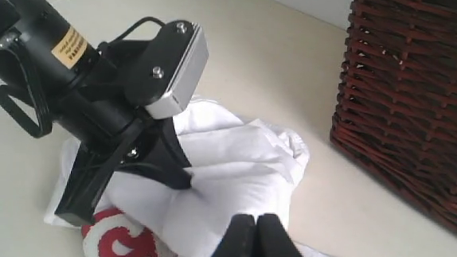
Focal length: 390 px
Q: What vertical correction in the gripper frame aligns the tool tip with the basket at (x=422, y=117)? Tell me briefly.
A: It's 31 millimetres down.
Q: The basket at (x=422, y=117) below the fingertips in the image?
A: No.
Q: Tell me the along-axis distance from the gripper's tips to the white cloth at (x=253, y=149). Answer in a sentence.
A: Along where the gripper points, the separation between its tips and the white cloth at (x=253, y=149) is 301 millimetres.
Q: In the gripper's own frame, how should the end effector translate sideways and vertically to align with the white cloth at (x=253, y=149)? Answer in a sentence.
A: Move the gripper 4 millimetres to the right and 98 millimetres down.
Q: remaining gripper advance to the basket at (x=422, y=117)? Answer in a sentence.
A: The basket at (x=422, y=117) lies ahead of the gripper tips, along the gripper axis, by 211 millimetres.
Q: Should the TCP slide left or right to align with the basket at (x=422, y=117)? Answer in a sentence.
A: To bring the tool in line with the basket at (x=422, y=117), nudge it right.
